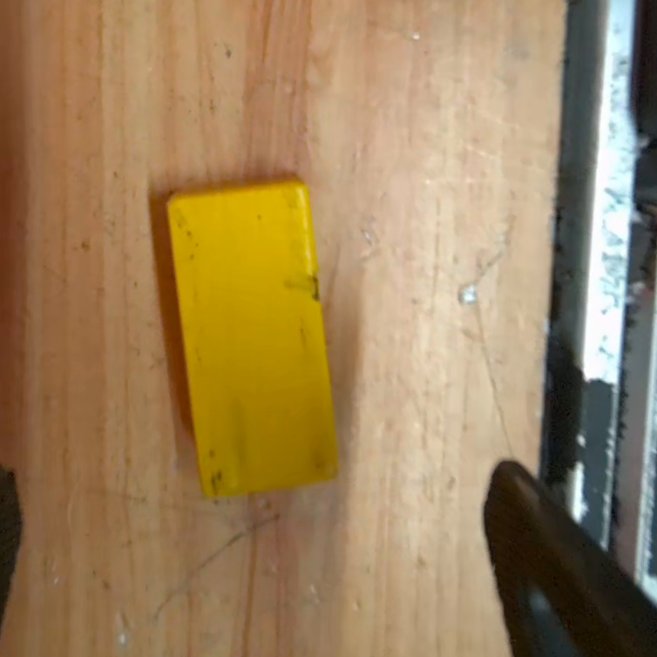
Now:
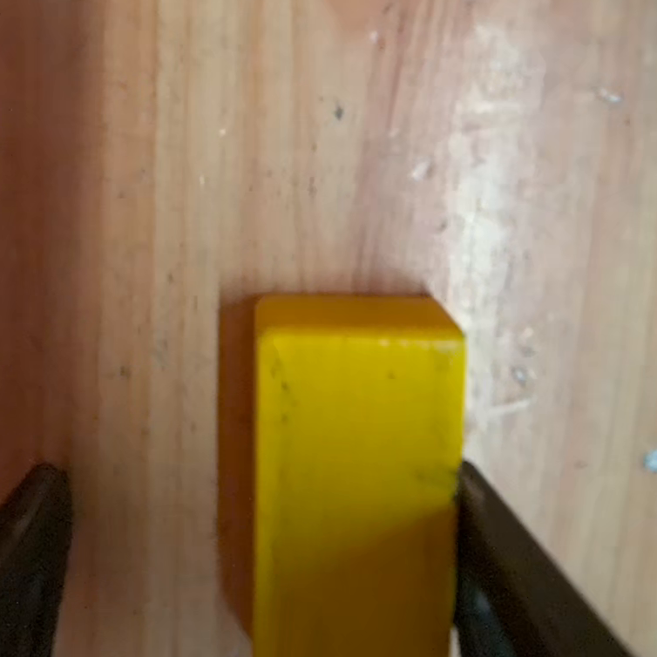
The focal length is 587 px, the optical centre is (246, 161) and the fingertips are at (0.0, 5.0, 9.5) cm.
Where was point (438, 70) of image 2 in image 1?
[295, 22]
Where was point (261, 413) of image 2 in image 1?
[176, 255]
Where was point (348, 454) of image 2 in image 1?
[237, 275]
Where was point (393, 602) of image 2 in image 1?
[285, 377]
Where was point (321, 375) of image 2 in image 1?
[212, 222]
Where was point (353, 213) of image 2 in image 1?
[242, 124]
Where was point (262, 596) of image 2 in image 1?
[194, 388]
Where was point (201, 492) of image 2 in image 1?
[143, 334]
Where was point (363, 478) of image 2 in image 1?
[250, 292]
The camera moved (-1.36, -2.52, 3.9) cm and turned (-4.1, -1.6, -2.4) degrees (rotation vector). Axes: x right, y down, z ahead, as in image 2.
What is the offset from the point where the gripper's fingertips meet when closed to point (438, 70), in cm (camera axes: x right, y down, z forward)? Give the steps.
Same point in image 1: (295, 22)
Lens distortion: small
With the camera's turn undone = (295, 22) rotated by (4.1, 1.6, 2.4) degrees = (319, -21)
Disparity in x = 319 - 438 = -119 px
Pixels from centre = 319 - 246 = 73 px
Depth = (focal length * move right - pixels from centre * move ahead) / disparity = (587 * (-1.36) - 73 * 3.9) / (-119) = (-798.32 - 284.7) / (-119) = -1083.02 / (-119) = 9.1 cm
Right of the camera = (x - centre x) * depth / focal length = (438 - 246) * 9.1 / 587 = 3.0 cm
Down from the camera = (y - centre y) * depth / focal length = (70 - 161) * 9.1 / 587 = -1.4 cm
Offset = (right, down, depth) - fingertips = (3.0, -1.4, 9.1) - (0.0, 5.0, 9.5) = (3.0, -6.4, -0.4) cm
Would closing now pinch that exact spot? no
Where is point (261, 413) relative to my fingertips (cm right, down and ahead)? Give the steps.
Same point in image 1: (176, 255)
Lens distortion: small
With the camera's turn undone = (176, 255) rotated by (4.1, 1.6, 2.4) degrees = (190, 210)
Disparity in y = 210 - 413 = -203 px
Pixels from centre = 210 - 161 = 49 px
Depth = (focal length * move down - pixels from centre * move ahead) / disparity = (587 * (-2.52) - 49 * 3.9) / (-203) = (-1479.24 - 191.1) / (-203) = -1670.34 / (-203) = 8.2 cm
Right of the camera ~ 0.2 cm
Down from the camera ~ 3.3 cm
Offset = (right, down, depth) - fingertips = (0.2, 3.3, 8.2) - (0.0, 5.0, 9.5) = (0.2, -1.7, -1.3) cm
Would closing now pinch that exact spot? no
